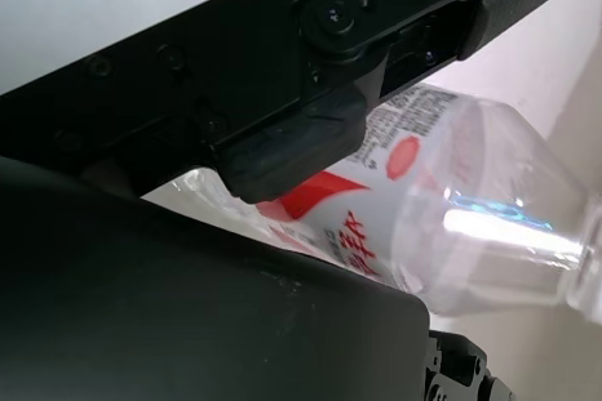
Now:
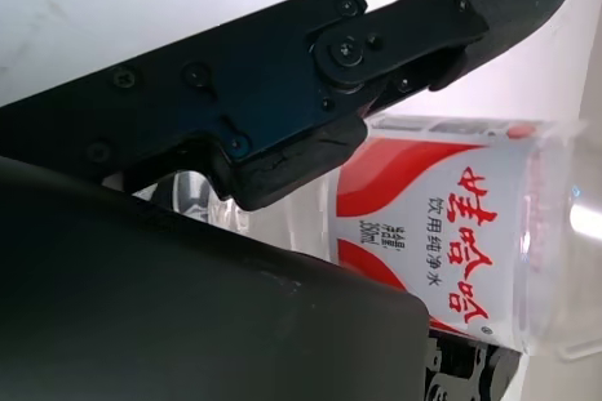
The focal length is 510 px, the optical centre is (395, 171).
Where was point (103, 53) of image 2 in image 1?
out of view
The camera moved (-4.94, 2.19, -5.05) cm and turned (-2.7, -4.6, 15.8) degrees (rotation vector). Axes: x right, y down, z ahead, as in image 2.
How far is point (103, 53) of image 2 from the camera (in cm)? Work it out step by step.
Match in image 1: out of view, so can't triangulate
Depth by eye ≈ 14.1 cm
